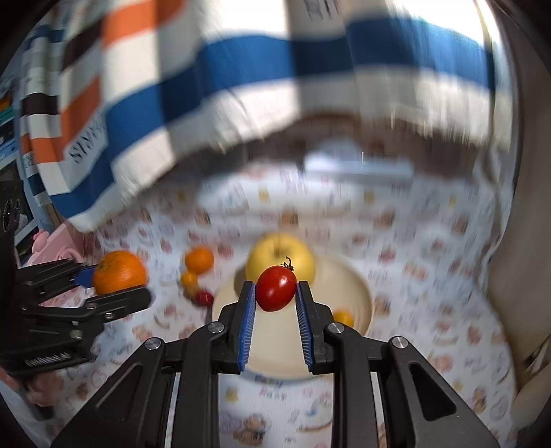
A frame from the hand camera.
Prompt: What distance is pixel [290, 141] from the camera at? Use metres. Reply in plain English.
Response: The depth of pixel [290, 141] is 0.341 m.

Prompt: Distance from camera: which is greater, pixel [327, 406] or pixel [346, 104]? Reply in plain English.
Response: From the camera's viewpoint, the farther of pixel [327, 406] and pixel [346, 104] is pixel [346, 104].

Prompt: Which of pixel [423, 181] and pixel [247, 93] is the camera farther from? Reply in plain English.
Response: Comparing pixel [423, 181] with pixel [247, 93], the object at greater depth is pixel [423, 181].

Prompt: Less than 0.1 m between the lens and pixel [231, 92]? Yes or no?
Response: No.

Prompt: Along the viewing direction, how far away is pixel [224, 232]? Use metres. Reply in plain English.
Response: Pixel [224, 232] has a depth from the camera of 0.321 m.

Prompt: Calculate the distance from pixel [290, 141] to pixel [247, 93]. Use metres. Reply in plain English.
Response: distance from pixel [290, 141] to pixel [247, 93] is roughly 0.187 m

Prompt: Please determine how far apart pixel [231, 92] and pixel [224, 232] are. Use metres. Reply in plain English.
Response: A straight line from pixel [231, 92] to pixel [224, 232] would be 0.210 m long.

